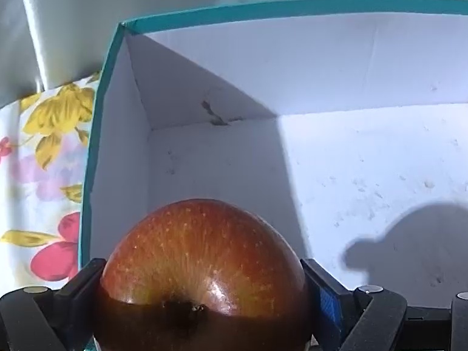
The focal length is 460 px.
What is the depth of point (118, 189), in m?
0.25
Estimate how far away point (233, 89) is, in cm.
33.4
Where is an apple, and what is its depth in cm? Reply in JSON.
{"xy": [199, 267], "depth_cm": 10.9}
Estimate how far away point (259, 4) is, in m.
0.28
